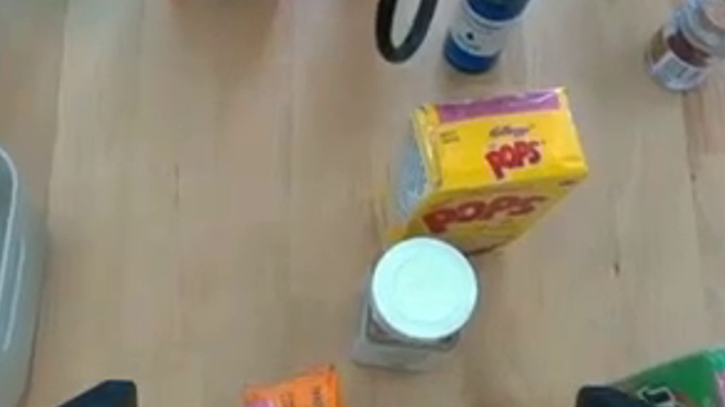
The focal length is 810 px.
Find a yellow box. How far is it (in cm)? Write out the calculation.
Pixel: (492, 165)
Opposite edges: (393, 187), (587, 160)
Apparent size = sqrt((587 - 393)^2 + (187 - 160)^2) = 196 px
Real size ≈ 8.6 cm
Distance = focal length * real size / apparent size = 810 * 8.6 / 196 = 35.5 cm
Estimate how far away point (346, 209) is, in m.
0.465
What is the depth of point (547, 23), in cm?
49.5
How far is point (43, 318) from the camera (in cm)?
44.9
